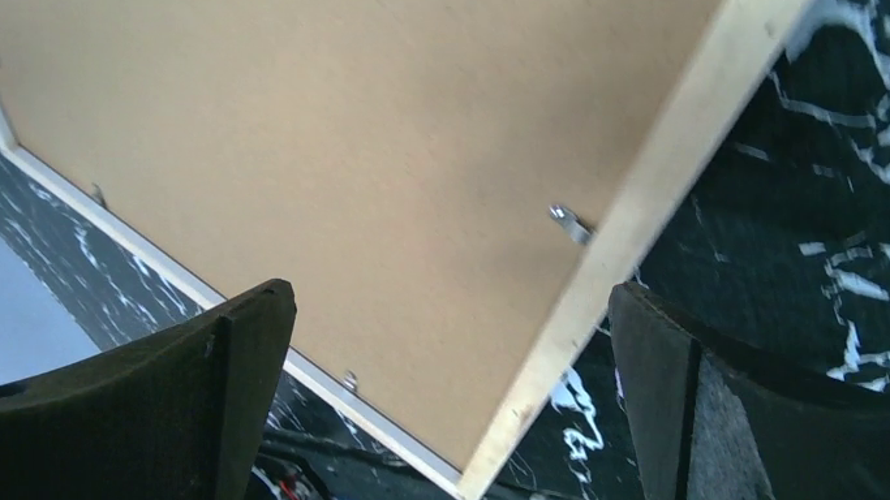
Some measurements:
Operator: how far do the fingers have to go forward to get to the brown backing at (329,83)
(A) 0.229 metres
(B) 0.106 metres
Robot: B
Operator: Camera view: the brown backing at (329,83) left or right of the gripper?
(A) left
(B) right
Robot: A
